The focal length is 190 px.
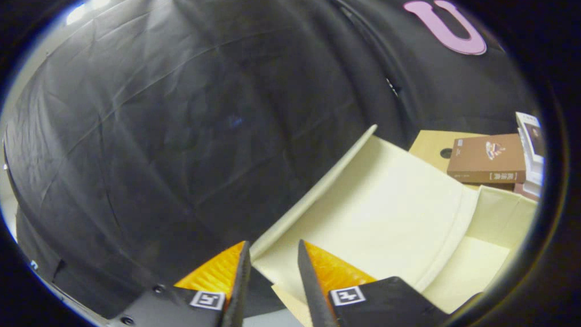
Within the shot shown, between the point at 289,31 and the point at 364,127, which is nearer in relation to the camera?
the point at 289,31

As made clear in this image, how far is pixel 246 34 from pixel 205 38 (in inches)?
4.85

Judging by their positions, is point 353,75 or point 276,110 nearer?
point 276,110

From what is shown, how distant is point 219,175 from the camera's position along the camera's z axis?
0.450m

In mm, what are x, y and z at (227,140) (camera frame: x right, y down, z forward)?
(-156, -69, 450)

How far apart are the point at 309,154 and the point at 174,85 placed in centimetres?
44.3

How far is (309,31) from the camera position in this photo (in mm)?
510

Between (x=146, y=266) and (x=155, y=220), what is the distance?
21.4cm

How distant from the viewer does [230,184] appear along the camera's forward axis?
465mm

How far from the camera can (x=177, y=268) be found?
40.8 cm

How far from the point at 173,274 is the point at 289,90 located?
0.741 m

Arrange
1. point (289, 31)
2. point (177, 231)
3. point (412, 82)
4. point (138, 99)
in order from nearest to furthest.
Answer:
point (138, 99) → point (177, 231) → point (289, 31) → point (412, 82)

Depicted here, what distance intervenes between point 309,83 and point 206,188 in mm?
464

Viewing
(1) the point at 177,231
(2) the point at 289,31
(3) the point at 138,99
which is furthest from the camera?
(2) the point at 289,31

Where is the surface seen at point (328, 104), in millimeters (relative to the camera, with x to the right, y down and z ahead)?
(125, -218, 573)

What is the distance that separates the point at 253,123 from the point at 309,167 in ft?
0.737

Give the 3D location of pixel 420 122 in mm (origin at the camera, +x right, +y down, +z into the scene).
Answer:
(607, -223, 702)

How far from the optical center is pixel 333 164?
60.4 cm

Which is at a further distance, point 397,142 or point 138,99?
point 397,142

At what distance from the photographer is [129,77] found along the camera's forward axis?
307mm

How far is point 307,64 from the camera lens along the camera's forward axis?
1.723ft

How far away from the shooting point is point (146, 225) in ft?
1.211

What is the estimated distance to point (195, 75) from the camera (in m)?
0.391
